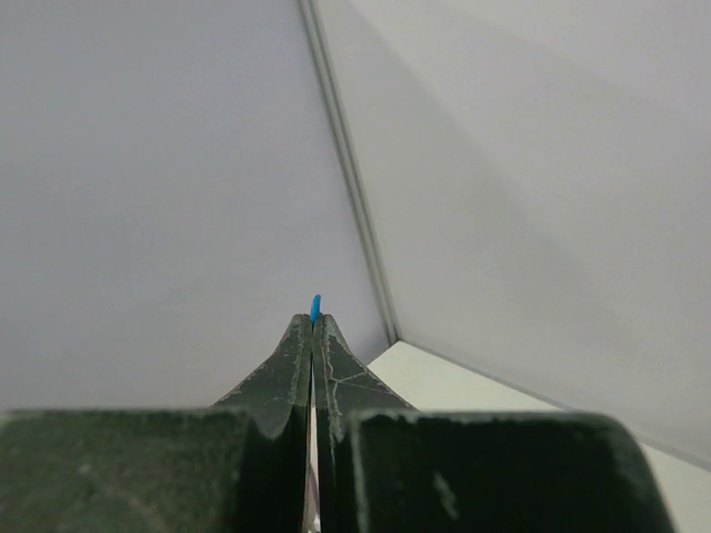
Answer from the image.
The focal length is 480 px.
Where along the depth axis is the spot at [409, 237], counting from the camera? Roughly is fine. 41 in.
What's the spatial distance between the spot at [423, 240] and the spot at [483, 375]? Roughly is fine. 13 in.
Is the spot at [20, 203] further away from the camera than the spot at [483, 375]? No.
camera distance: the spot at [517, 398] less than the spot at [130, 189]? No.
Which of the two, the spot at [407, 36] or the spot at [423, 240], is further from the camera? The spot at [423, 240].
